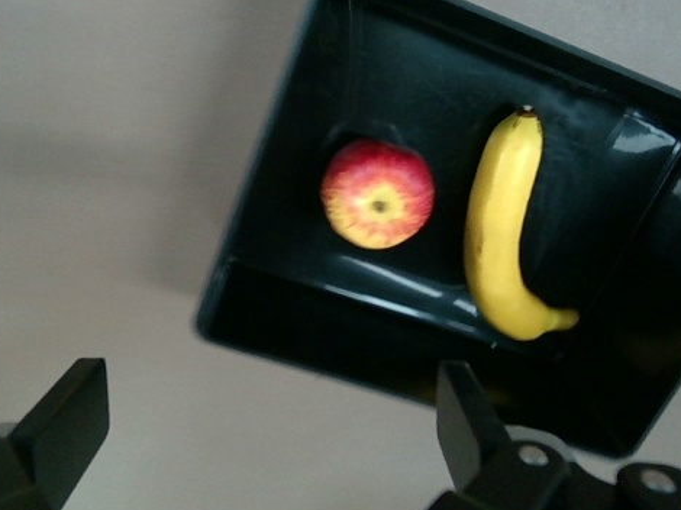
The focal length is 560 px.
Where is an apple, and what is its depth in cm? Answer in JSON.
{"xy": [378, 186], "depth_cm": 35.9}
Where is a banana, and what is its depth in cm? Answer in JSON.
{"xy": [507, 171], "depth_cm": 39.0}
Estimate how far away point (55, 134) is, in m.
0.408
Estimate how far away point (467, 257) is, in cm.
42.5
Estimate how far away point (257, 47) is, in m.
0.394
